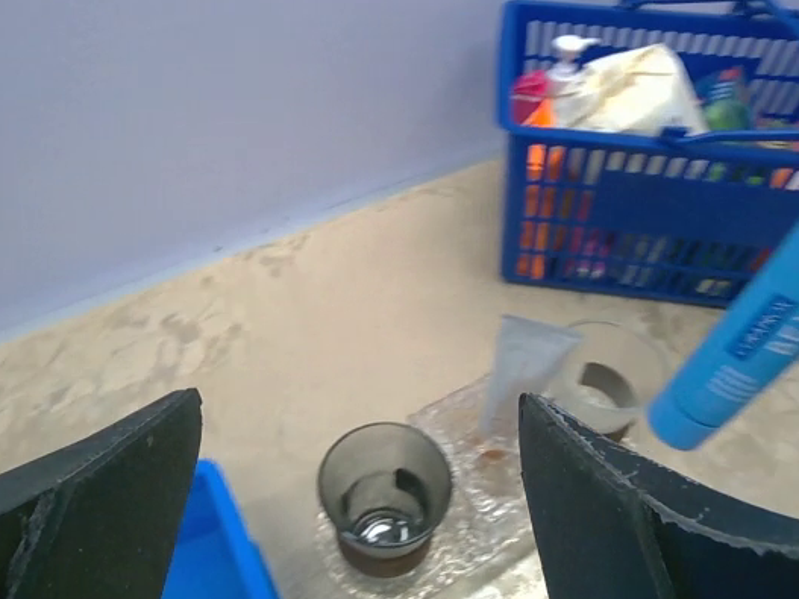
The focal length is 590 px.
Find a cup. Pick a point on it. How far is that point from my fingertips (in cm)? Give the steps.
Where the fingertips would meet: pixel (357, 409), depth ~ 14.8 cm
Cup: pixel (385, 473), depth ~ 41.0 cm
Forward = object depth - fingertip depth = 41.0 - 14.8 = 26.2 cm
Right of the fingertips ~ 0.5 cm
Down from the fingertips ~ 8.8 cm
Total distance = sqrt(forward**2 + right**2 + down**2) = sqrt(26.2**2 + 0.5**2 + 8.8**2) = 27.6 cm
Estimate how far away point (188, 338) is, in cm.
57.8
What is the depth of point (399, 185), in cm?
75.6
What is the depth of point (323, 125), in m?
0.67
